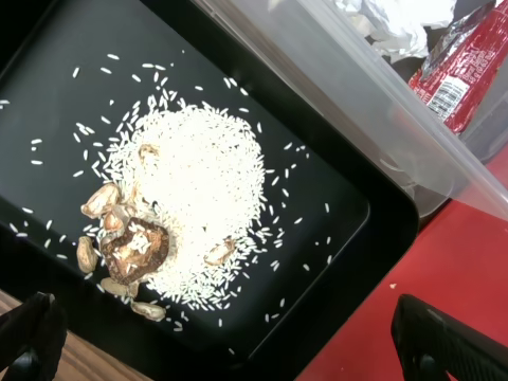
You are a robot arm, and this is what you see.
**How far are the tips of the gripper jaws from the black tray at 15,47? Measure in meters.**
about 0.201 meters

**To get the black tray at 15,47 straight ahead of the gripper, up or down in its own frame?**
up

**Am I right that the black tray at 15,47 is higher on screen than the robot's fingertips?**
yes

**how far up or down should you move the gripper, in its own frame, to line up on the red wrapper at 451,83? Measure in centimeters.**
up by 3.9 centimeters

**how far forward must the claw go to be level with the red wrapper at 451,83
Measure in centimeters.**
about 15.9 centimeters

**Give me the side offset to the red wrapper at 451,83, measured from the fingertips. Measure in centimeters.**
right by 14.5 centimeters

